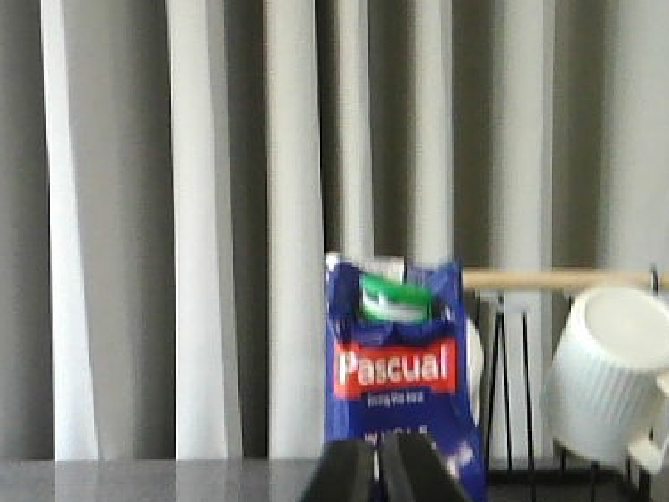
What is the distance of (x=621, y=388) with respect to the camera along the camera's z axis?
0.55 meters

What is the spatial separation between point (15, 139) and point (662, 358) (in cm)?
58.0

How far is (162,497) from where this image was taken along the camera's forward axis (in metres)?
0.69

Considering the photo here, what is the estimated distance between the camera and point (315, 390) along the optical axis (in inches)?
30.69

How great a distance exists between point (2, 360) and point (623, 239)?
565 mm

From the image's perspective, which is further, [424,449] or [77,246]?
[77,246]

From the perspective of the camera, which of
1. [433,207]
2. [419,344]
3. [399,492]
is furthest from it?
[433,207]

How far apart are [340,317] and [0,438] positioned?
568 millimetres

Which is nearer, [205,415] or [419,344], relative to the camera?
[419,344]

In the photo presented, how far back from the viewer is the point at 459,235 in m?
0.77

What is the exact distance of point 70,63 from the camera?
75.6 centimetres

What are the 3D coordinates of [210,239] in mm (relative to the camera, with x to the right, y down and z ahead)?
(-107, -10, 771)

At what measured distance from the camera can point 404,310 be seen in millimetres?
346

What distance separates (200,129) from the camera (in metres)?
0.76

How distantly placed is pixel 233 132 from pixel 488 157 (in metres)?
0.23

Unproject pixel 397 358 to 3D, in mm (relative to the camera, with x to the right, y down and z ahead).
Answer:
(25, 42, 341)

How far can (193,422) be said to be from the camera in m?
0.79

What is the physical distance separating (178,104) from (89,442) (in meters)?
0.31

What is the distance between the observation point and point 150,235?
80.5 centimetres

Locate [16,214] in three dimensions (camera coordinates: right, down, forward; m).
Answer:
(-0.282, -0.032, 0.806)

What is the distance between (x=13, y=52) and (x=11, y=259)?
18.1 centimetres

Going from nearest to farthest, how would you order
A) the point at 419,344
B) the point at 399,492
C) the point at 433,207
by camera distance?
the point at 399,492
the point at 419,344
the point at 433,207

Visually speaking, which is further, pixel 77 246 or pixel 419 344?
pixel 77 246
